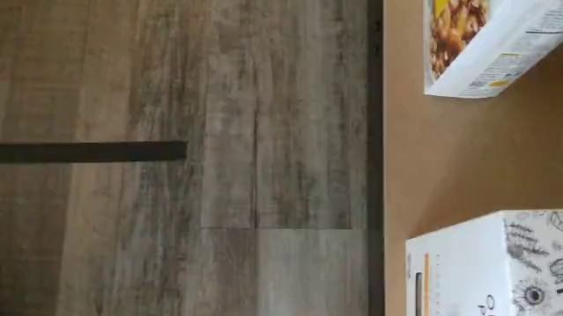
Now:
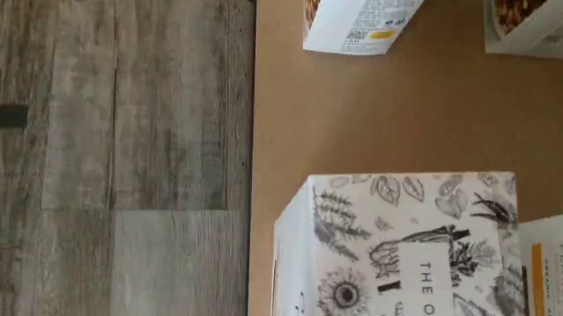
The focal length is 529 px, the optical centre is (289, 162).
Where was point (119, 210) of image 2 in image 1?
[262, 229]
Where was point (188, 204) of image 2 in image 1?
[319, 224]
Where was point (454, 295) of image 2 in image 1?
out of view
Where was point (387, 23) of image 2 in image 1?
[506, 75]
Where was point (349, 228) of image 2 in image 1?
[533, 248]
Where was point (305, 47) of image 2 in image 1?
[426, 92]
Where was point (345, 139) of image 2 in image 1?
[464, 170]
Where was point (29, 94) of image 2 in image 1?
[187, 132]
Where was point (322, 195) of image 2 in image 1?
[511, 225]
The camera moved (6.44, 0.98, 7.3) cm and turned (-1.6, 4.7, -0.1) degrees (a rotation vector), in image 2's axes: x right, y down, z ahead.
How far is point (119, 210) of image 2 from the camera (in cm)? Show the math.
Match in image 1: (262, 229)
Lens distortion: small
Without the rotation = (262, 229) rotated by (1.6, -4.7, 0.1) degrees = (218, 214)
Shift in x = 218 - 119 = 99 px
Pixels from centre = 218 - 289 = -71 px
Depth = (focal length * move right - pixels from centre * move ahead) / shift = (529 * 6.44 - (-71) * 7.3) / 99 = (3406.76 - (-518.3)) / 99 = 3925.06 / 99 = 39.6 cm
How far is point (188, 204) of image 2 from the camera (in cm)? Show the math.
Match in image 1: (319, 224)
Lens distortion: small
Without the rotation = (319, 224) rotated by (1.6, -4.7, 0.1) degrees = (275, 209)
Shift in x = 275 - 188 = 87 px
Pixels from centre = 275 - 289 = -14 px
Depth = (focal length * move right - pixels from centre * move ahead) / shift = (529 * 6.44 - (-14) * 7.3) / 87 = (3406.76 - (-102.2)) / 87 = 3508.96 / 87 = 40.3 cm
